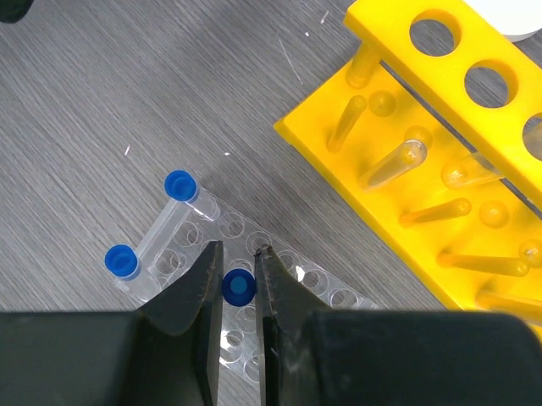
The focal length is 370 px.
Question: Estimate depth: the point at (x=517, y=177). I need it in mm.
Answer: around 158 millimetres

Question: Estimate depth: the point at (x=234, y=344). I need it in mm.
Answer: around 219 millimetres

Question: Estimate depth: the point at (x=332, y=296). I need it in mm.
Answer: around 234 millimetres

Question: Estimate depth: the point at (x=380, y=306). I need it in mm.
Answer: around 235 millimetres

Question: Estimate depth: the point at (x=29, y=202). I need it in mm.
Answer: around 243 millimetres

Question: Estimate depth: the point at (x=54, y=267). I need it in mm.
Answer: around 237 millimetres

